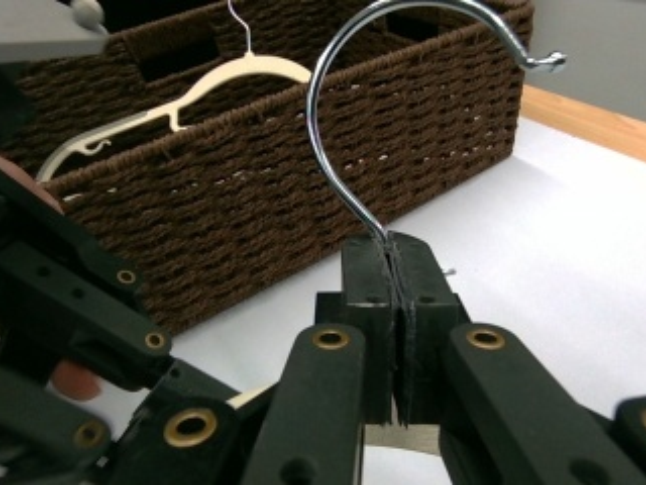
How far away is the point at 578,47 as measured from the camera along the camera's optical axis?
1235 mm

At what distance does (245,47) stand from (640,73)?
3.985 ft

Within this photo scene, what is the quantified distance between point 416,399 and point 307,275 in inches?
8.89

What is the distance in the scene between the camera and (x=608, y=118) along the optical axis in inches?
16.65

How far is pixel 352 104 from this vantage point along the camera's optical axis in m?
0.26

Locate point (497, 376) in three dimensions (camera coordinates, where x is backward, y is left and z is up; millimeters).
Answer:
(-61, -25, -19)

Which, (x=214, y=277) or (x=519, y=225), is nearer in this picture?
(x=214, y=277)

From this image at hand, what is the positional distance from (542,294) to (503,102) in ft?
0.50

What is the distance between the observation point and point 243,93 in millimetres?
485

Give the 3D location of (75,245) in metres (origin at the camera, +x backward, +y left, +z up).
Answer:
(-0.131, 0.072, -0.001)

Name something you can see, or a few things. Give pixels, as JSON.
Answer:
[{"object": "hanger", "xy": [180, 100]}]

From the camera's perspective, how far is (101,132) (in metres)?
0.42

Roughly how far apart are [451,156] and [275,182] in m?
0.14

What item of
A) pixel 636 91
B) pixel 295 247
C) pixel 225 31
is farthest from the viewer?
pixel 636 91

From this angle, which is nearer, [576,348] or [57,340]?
[57,340]

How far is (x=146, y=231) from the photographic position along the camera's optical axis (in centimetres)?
23.6

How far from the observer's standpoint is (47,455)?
0.311 ft

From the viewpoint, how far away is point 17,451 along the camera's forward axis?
0.307ft
